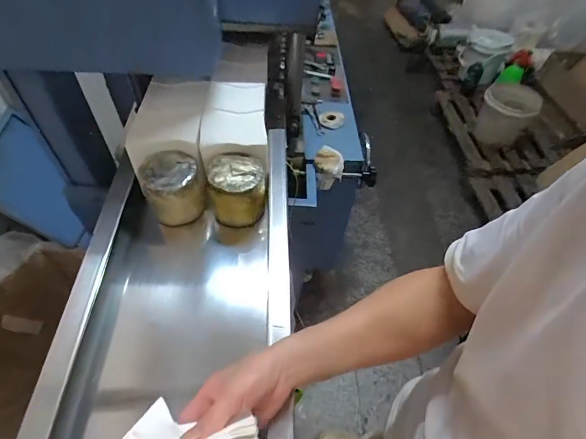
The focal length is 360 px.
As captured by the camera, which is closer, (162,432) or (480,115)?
(162,432)

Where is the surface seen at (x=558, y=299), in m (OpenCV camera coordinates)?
(0.196, 0.059, 0.267)

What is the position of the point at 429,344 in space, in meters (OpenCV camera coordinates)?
(0.163, 0.150, 0.434)

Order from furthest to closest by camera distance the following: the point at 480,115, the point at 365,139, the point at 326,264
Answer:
the point at 480,115 > the point at 326,264 > the point at 365,139

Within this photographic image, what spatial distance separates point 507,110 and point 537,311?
83.73 inches

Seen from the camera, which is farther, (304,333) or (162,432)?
(304,333)

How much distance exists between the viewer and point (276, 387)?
39.3cm

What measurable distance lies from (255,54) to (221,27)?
9.1 centimetres

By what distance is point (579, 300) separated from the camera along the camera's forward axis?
9.90 inches

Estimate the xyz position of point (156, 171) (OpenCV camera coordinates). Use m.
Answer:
(-0.234, -0.082, 0.620)

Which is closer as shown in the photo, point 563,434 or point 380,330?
point 563,434

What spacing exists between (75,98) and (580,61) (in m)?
2.617

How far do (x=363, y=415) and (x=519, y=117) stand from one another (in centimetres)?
181.1

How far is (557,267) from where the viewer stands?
269mm

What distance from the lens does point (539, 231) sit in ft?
0.947

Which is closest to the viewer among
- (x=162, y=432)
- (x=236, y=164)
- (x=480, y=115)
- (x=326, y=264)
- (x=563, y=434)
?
(x=563, y=434)

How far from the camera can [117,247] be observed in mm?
612

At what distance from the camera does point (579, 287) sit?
9.91 inches

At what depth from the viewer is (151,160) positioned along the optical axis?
2.022 feet

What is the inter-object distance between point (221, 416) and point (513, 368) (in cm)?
27.5

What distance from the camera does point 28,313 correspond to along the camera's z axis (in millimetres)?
817

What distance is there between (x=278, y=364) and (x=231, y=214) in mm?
313

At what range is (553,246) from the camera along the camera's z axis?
10.71 inches
